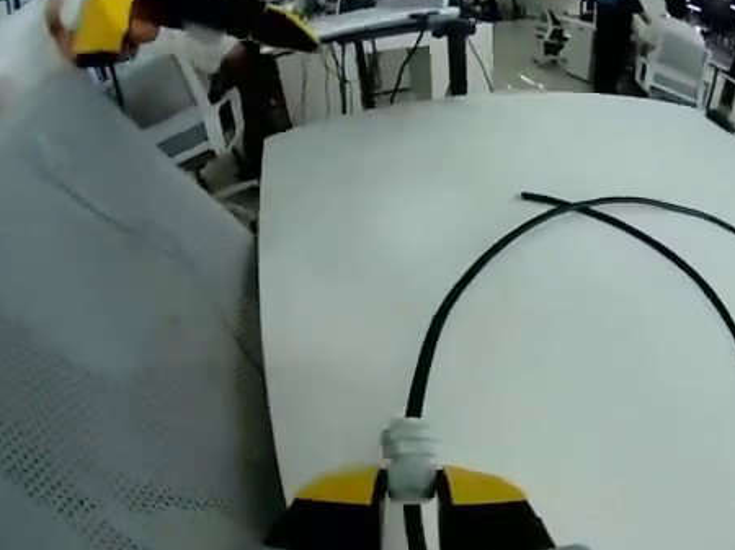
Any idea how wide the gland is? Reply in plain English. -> I'd say 1.8 centimeters.
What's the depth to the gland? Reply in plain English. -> 11.7 centimeters or so.
